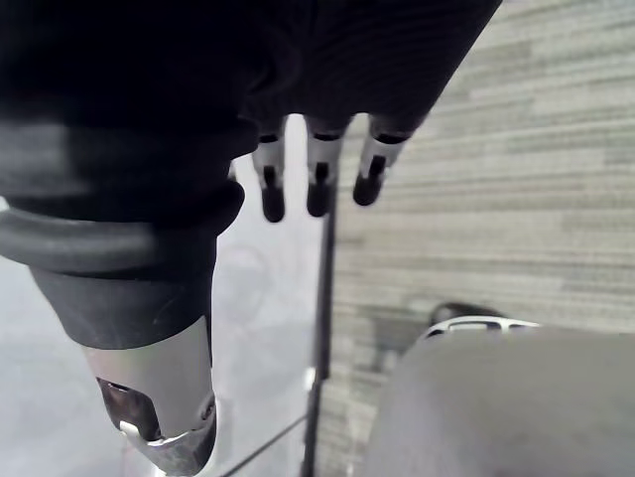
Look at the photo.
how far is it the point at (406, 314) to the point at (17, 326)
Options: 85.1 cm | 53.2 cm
53.2 cm
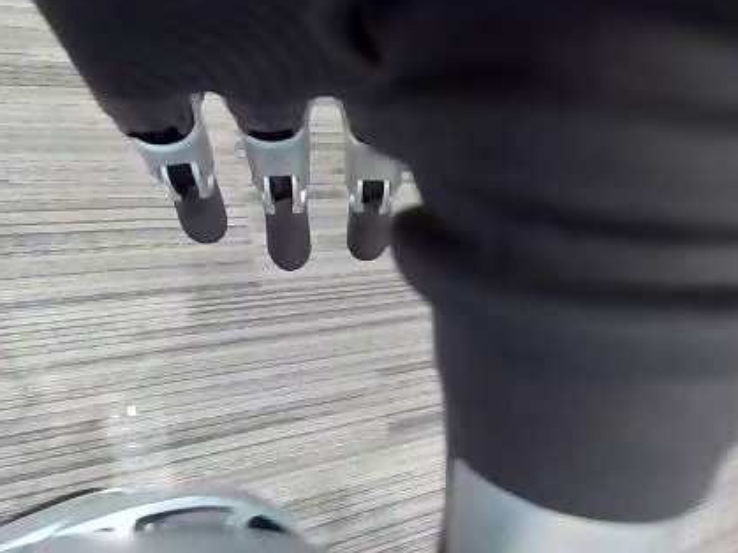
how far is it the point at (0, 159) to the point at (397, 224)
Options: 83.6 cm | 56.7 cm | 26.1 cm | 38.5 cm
56.7 cm
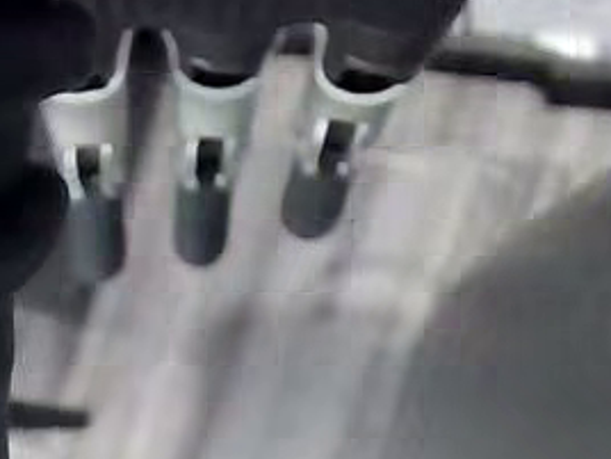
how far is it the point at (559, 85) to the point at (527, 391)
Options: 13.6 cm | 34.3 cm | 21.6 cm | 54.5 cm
54.5 cm
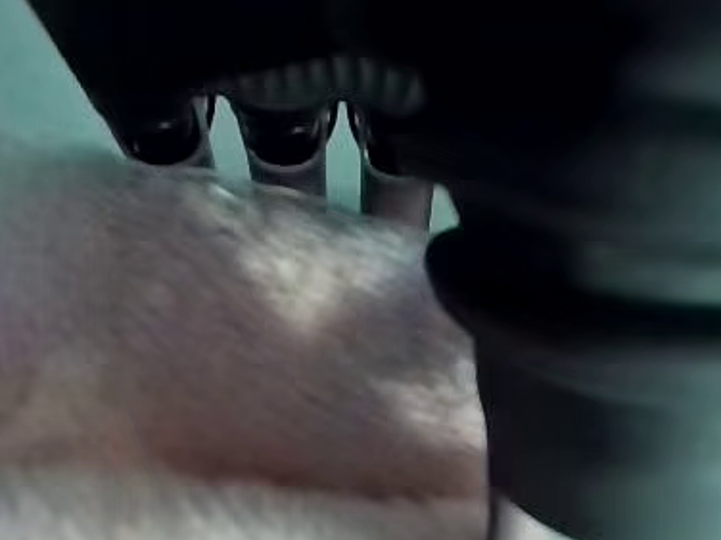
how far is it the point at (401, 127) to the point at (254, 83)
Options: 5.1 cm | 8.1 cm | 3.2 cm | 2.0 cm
3.2 cm
